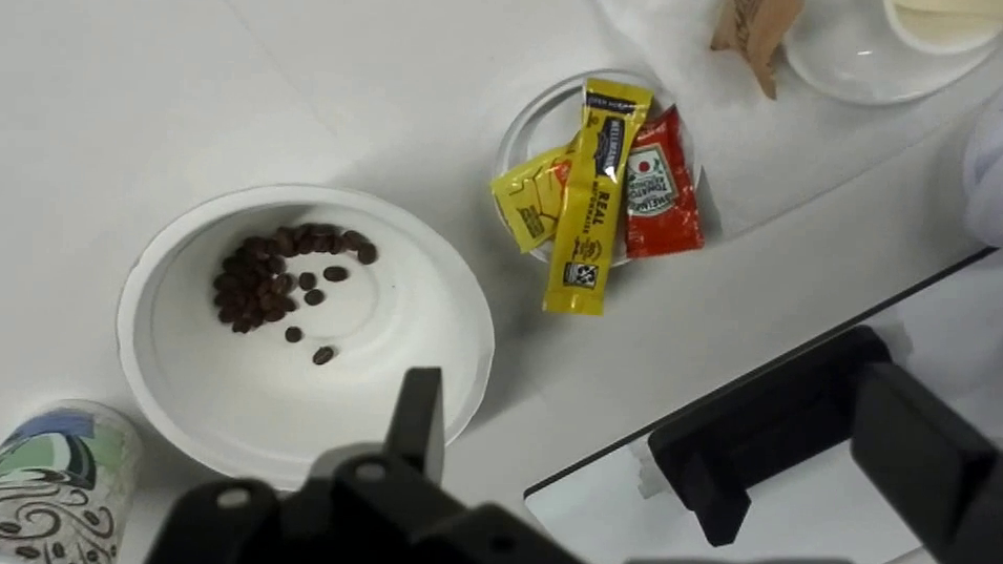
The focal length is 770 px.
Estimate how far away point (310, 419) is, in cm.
35.6
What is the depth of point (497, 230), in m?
0.365
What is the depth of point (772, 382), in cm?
41.1
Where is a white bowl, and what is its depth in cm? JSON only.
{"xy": [251, 400], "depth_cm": 35.4}
